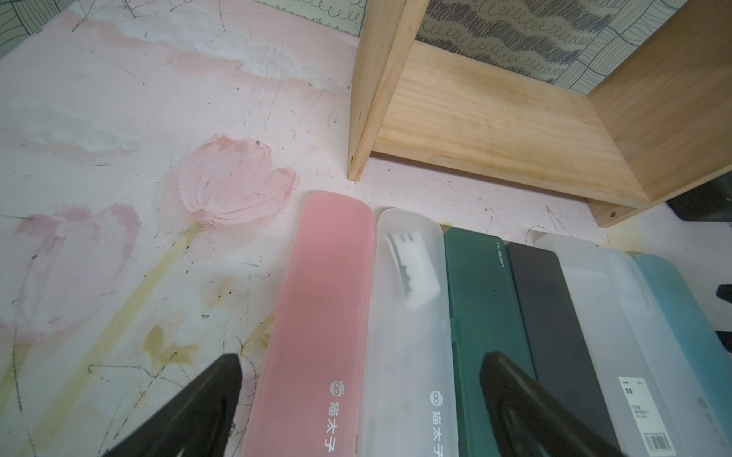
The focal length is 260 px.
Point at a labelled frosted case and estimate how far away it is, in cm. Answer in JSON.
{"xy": [410, 419], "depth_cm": 20.9}
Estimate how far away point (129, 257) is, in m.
0.21
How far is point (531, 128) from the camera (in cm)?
33.4
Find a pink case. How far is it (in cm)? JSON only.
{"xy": [306, 410], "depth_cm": 18.2}
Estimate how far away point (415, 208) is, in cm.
31.0
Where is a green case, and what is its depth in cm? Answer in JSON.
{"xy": [486, 319], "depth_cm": 24.7}
